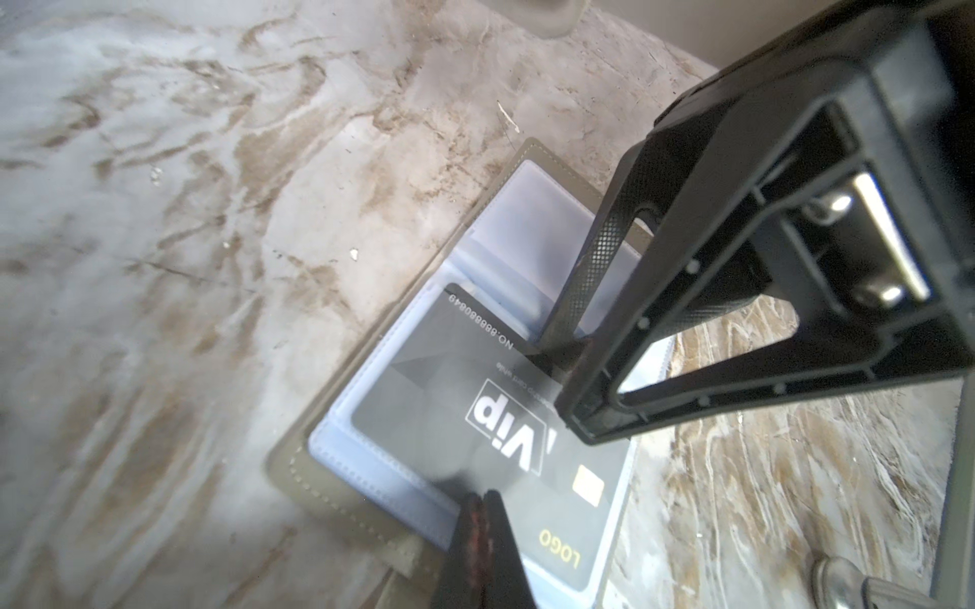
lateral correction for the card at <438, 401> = left
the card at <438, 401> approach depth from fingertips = 1.7 cm
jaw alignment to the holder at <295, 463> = 4.9 cm left, then 1.5 cm up
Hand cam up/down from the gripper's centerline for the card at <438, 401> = up
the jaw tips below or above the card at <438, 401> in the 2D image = below
